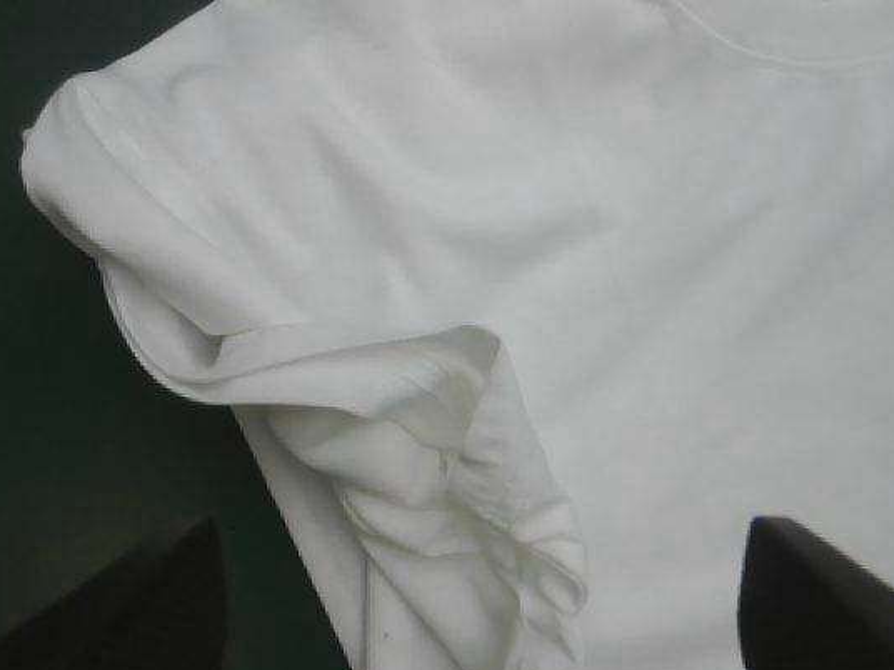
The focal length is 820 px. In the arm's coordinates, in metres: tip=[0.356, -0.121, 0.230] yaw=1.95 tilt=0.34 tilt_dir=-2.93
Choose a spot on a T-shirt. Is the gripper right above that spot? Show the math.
T-shirt: at (552, 290)
Spot straight below the gripper: (459, 443)
Error right in the image ≈ 0.032 m
Error up in the image ≈ 0.049 m
Image right, in the arm's axes = (cos(yaw), sin(yaw)) = (cos(1.95), sin(1.95)) = (-0.370, 0.929)
Image up, in the arm's axes = (-sin(yaw), cos(yaw)) = (-0.929, -0.370)
Move = error right × image right + error up × image up = 0.032 × (-0.370, 0.929) + 0.049 × (-0.929, -0.370) = (-0.057, 0.012) m
Target = tip + move = (0.356, -0.121) + (-0.057, 0.012) = (0.299, -0.109) m
Length of the move = √((-0.057)² + 0.012²) = 0.058 m
Lined up (within 0.02 m)? 0.058 ≥ 0.02, so no
